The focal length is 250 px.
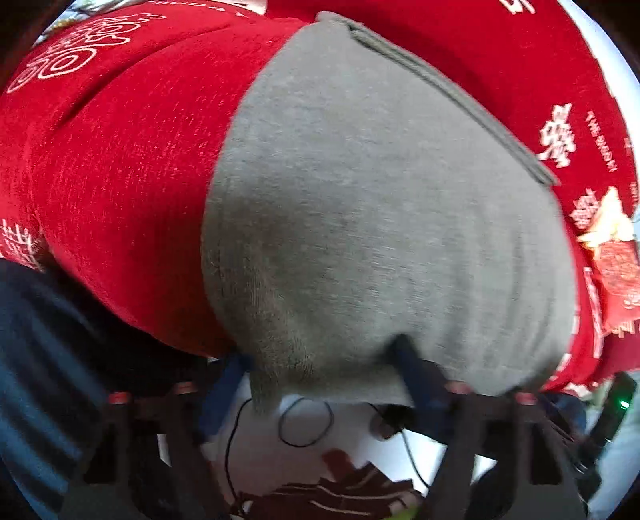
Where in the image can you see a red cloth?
[120, 160]

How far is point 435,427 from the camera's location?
6.2 cm

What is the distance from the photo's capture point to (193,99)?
7.8 centimetres

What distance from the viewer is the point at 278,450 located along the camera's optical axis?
40.6cm

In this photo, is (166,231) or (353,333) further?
(353,333)

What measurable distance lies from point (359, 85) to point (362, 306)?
0.122 meters

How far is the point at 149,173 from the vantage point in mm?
73

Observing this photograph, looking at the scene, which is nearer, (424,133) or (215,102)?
(215,102)

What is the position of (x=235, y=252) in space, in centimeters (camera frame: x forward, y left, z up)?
(8.6, 3.2, 0.7)

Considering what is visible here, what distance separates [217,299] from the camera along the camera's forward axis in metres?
0.088

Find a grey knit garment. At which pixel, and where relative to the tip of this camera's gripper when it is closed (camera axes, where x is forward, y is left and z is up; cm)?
(380, 208), offset (-2.9, -2.5, 6.2)

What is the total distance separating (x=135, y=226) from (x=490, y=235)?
183 millimetres

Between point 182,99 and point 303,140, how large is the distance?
61mm

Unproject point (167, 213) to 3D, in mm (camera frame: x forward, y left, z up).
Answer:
(77, 58, 22)

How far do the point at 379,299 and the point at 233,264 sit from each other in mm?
60

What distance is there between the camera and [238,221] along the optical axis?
0.085 metres

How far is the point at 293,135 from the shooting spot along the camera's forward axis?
92mm

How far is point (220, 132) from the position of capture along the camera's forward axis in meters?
0.083

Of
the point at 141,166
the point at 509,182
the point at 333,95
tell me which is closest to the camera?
the point at 141,166
